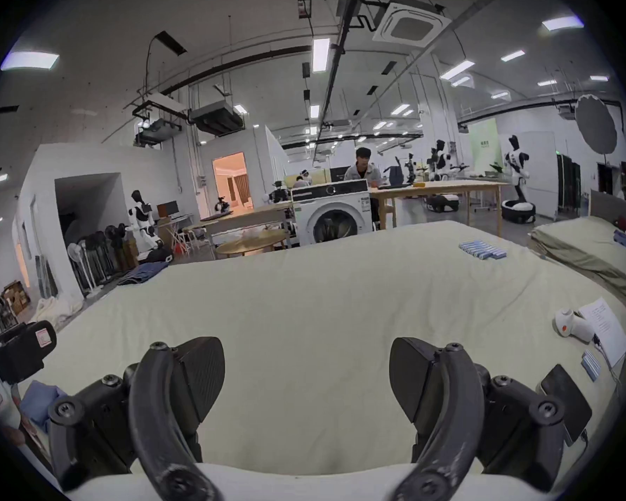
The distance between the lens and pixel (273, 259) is 88.7 cm.
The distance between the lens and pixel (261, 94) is 640.8 cm.
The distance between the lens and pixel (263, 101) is 709.8 cm.
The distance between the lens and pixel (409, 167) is 574.6 cm.
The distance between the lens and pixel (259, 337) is 40.9 cm.
